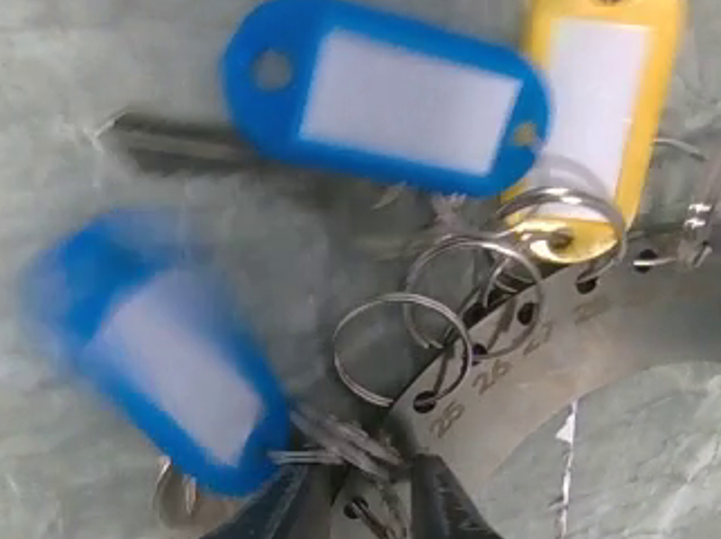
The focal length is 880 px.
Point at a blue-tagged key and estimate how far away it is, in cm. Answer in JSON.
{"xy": [340, 86], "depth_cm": 11.4}
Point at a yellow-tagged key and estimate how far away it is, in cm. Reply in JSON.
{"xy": [609, 3], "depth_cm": 12.6}
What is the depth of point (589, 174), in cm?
13.6
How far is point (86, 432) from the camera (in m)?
0.14
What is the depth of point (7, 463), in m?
0.13
